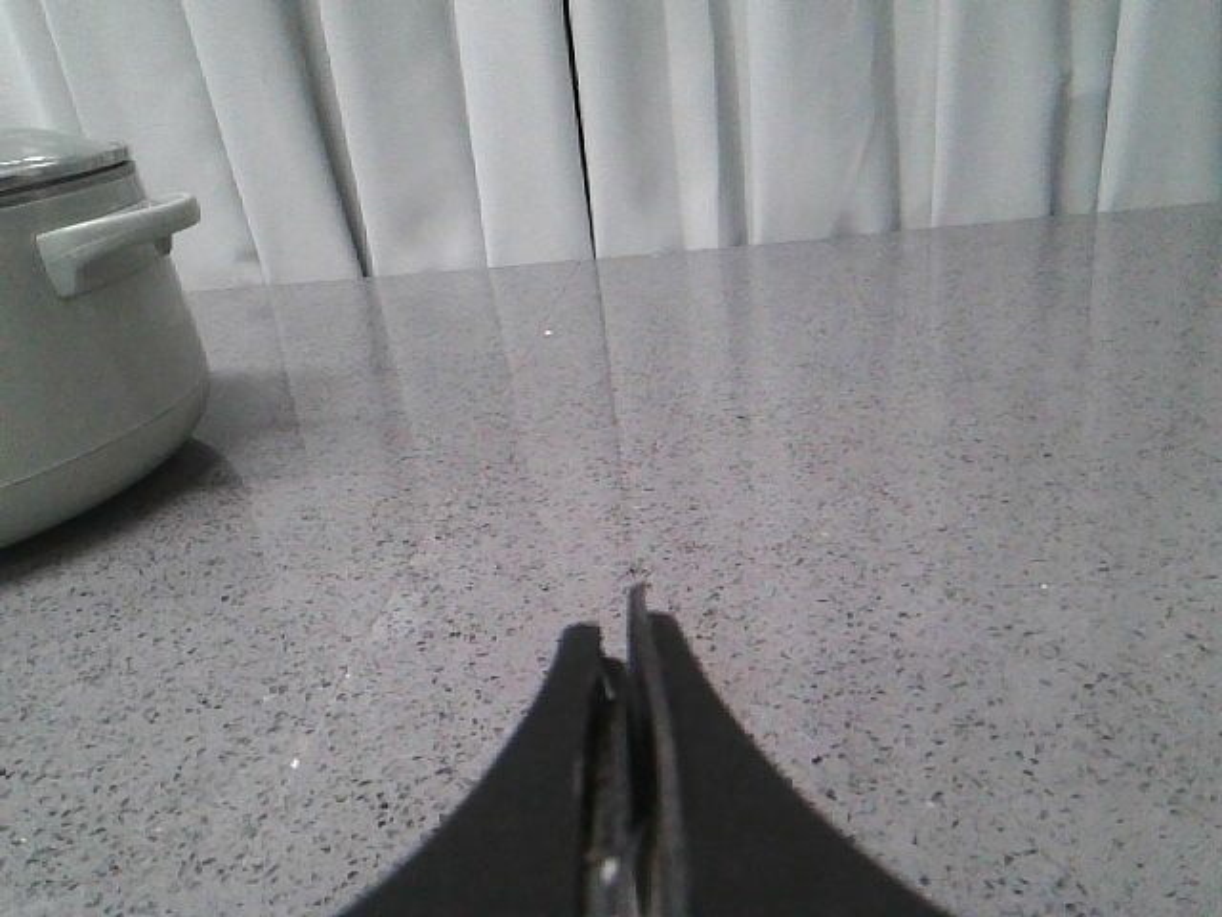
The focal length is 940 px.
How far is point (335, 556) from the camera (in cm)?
35.2
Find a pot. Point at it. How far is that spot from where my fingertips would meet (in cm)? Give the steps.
Where the fingertips would meet: at (629, 694), depth ≈ 11.7 cm
Pot: at (104, 371), depth ≈ 37.9 cm
Ahead = object depth - fingertip depth = 37.9 - 11.7 = 26.2 cm
Right of the fingertips ≈ -20.3 cm
Down from the fingertips ≈ -5.8 cm
Straight-line distance = √(ahead² + right² + down²) = √(26.2² + (-20.3)² + (-5.8)²) = 33.6 cm
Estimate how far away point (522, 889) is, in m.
0.063
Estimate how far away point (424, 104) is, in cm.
74.3
